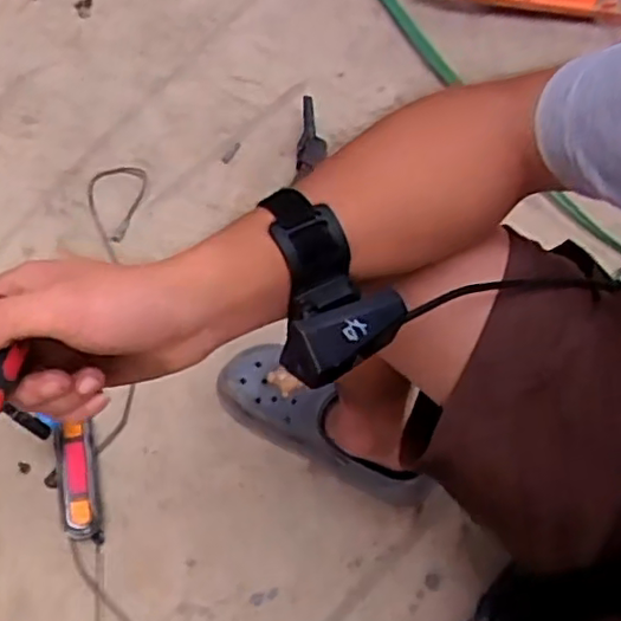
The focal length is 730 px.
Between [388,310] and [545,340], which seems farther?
[545,340]

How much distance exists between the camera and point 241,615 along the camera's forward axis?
78.2 centimetres

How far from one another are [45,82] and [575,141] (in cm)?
103.4

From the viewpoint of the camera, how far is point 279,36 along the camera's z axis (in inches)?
48.91

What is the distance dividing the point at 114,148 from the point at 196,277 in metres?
0.838

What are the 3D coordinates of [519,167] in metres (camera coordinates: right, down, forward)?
(0.120, -0.082, 0.431)

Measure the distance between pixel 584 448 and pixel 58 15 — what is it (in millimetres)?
1196

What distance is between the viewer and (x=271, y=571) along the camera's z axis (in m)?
0.812

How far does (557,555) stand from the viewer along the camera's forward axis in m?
0.535

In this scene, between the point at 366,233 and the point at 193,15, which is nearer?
the point at 366,233

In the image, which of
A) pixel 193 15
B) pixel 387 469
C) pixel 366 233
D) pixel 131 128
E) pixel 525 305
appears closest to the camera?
pixel 366 233

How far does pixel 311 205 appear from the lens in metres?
0.386

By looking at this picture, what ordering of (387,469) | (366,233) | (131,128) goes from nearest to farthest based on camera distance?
(366,233), (387,469), (131,128)

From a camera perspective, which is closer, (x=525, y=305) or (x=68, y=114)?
(x=525, y=305)

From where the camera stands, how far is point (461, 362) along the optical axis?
1.606 feet

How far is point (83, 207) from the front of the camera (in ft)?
3.542

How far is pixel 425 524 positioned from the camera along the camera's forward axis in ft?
2.735

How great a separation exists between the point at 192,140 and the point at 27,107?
0.936ft

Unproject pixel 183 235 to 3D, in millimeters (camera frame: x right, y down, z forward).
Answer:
(-186, -109, 1057)

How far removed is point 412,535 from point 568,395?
16.49 inches

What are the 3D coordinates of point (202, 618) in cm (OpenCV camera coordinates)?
(-11.8, 33.7, 78.0)

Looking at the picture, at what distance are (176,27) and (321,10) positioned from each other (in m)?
0.251

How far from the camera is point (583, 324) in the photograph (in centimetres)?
46.7
